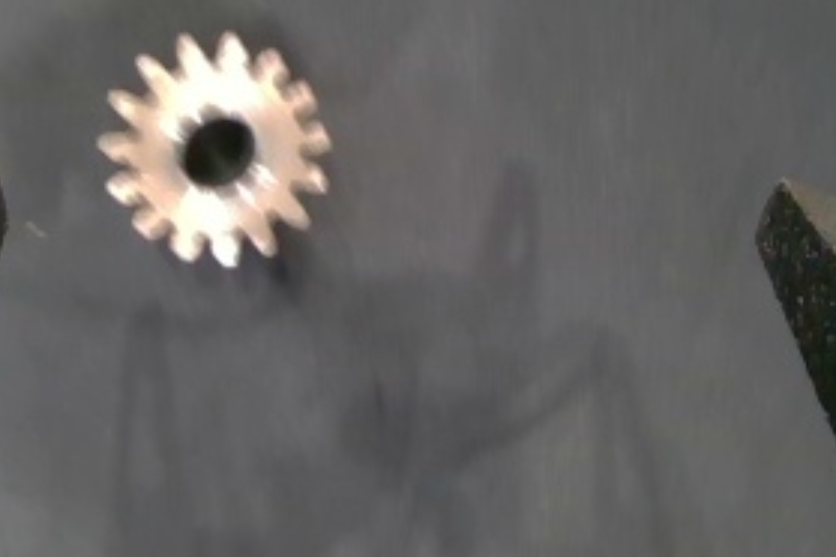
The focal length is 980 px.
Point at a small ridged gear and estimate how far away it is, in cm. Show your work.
Location: (238, 88)
Edges: (103, 149), (325, 149)
Apparent span = 325 − 103 = 222 px
Actual span ≈ 4.3 cm
Distance from the camera = focal length × actual span / apparent span = 980 × 4.3 / 222 = 19.0 cm
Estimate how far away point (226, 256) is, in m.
0.191
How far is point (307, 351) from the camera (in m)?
0.224
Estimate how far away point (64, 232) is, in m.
0.209
